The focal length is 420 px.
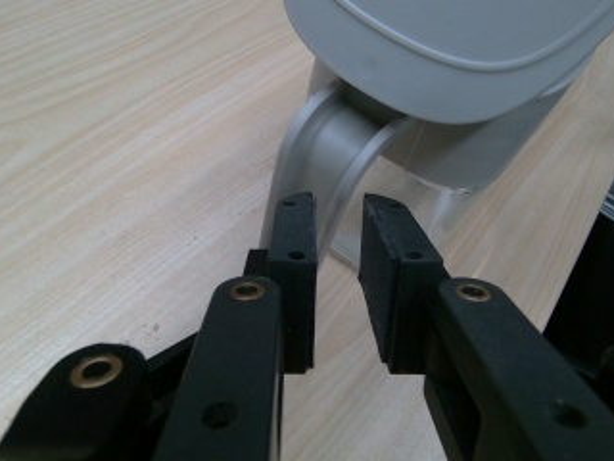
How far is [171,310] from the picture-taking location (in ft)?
0.534

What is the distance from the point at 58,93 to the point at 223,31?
0.110 metres

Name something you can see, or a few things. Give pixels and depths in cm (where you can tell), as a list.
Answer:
- table (77, 145): 20.0 cm
- lid (461, 48): 8.8 cm
- clear container (336, 152)

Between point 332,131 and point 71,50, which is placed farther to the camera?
point 71,50

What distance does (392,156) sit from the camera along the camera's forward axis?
0.405ft

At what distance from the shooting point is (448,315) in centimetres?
7.1

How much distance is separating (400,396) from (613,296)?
0.832 ft

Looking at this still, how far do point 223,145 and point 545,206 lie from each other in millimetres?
178

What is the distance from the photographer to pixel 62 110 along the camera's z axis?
211mm

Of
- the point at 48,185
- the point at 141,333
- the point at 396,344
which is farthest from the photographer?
the point at 48,185

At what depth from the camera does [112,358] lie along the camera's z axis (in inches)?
2.42

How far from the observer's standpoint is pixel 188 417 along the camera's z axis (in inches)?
2.00

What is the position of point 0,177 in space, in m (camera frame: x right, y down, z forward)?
(-0.136, -0.023, 0.183)

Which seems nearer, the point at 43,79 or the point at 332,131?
the point at 332,131

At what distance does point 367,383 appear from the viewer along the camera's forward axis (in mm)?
159

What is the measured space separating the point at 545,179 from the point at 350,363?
6.58 inches

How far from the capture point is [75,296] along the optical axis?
16.0cm

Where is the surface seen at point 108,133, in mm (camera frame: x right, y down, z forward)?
(-99, -48, 207)
